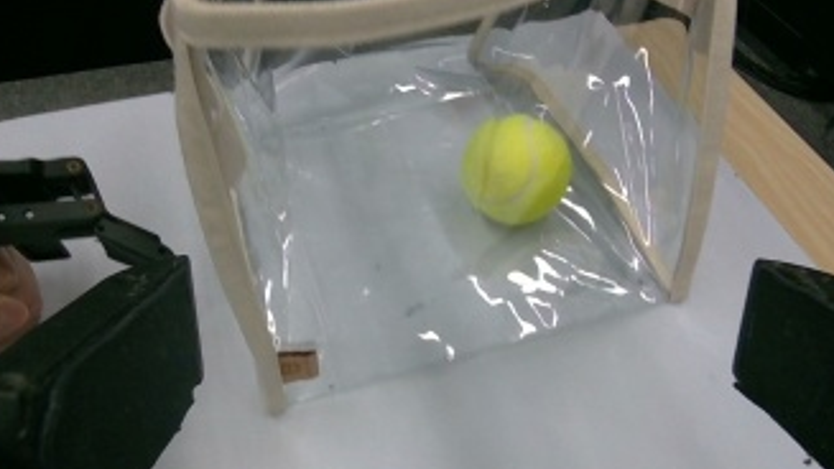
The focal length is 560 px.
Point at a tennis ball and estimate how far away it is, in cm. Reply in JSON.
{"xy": [516, 159], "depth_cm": 31.4}
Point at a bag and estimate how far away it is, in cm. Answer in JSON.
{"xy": [343, 159], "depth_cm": 38.9}
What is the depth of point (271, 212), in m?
0.356
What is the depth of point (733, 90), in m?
0.482
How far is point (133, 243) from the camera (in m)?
0.235
